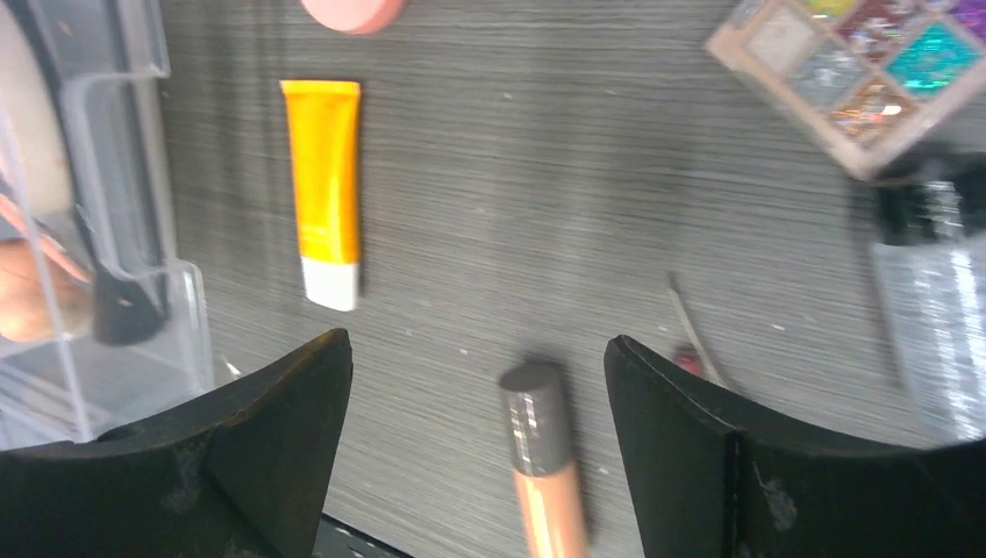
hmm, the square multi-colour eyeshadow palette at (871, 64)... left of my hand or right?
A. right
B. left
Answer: A
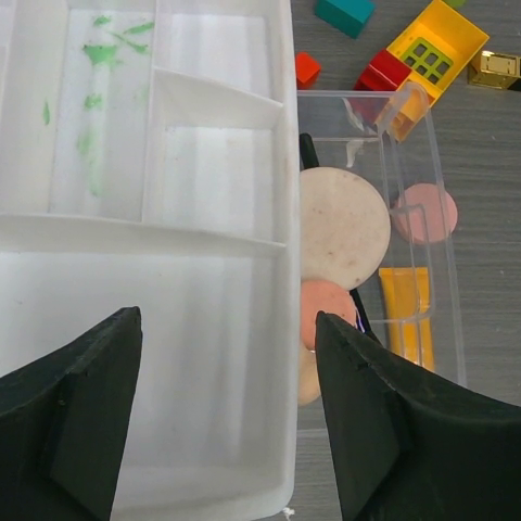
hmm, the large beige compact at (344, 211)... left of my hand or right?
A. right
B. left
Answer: A
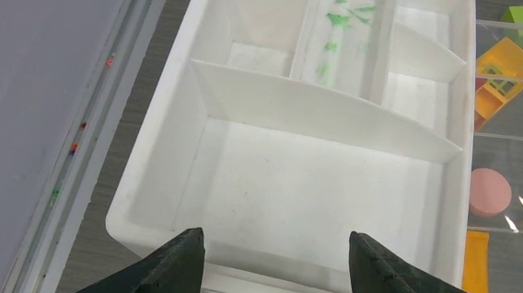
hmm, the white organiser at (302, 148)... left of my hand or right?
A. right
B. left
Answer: A
